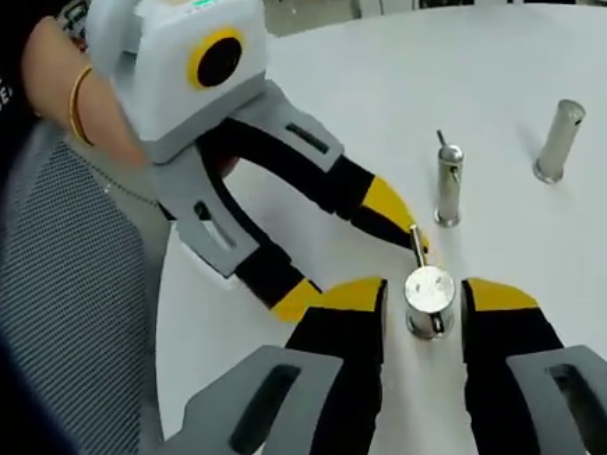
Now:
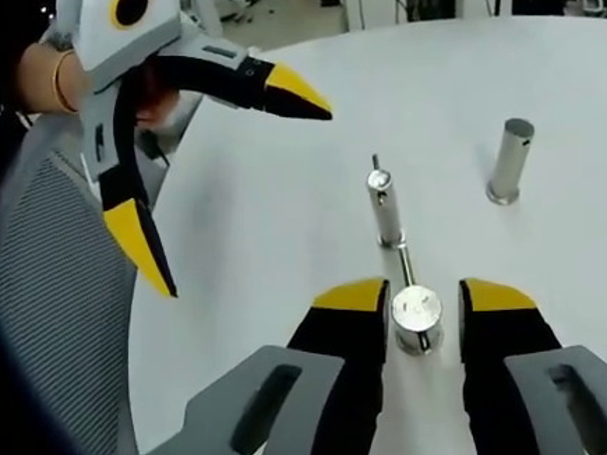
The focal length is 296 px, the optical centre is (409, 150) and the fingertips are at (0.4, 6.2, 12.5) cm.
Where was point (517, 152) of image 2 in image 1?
[568, 131]
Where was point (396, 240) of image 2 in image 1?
[453, 218]
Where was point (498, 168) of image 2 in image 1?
[548, 147]
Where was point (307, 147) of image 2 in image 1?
[346, 128]
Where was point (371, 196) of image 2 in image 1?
[440, 170]
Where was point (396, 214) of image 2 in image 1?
[458, 191]
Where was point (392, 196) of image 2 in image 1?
[460, 172]
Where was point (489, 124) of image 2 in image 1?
[527, 107]
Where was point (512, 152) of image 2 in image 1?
[563, 132]
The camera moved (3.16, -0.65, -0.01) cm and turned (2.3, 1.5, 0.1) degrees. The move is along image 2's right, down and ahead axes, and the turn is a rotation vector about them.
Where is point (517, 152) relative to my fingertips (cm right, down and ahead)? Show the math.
In image 1: (568, 131)
Lens distortion: too large to triangulate
Estimated depth ≈ 17.8 cm
Right of the camera ≈ 6.8 cm
Down from the camera ≈ 0.1 cm
Offset = (right, down, depth) - fingertips = (6.8, 0.1, 17.8) - (0.4, 6.2, 12.5) = (6.4, -6.1, 5.3) cm
Between the fingers? no
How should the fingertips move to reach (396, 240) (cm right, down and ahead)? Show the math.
In image 1: (453, 218)
Lens distortion: small
Without the rotation = (453, 218) rotated by (-2.3, -1.5, -0.1) degrees = (446, 230)
Shift in x = 446 - 396 = 50 px
Pixels from centre = 446 - 409 = 37 px
Depth = (focal length · move right - pixels from centre · move ahead) / shift = (296 · 3.16 - 37 · (-0.01)) / 50 = (935.36 - (-0.37)) / 50 = 935.73 / 50 = 18.7 cm
Right of the camera ≈ -0.8 cm
Down from the camera ≈ 5.9 cm
Offset = (right, down, depth) - fingertips = (-0.8, 5.9, 18.7) - (0.4, 6.2, 12.5) = (-1.2, -0.3, 6.2) cm
Between the fingers? no
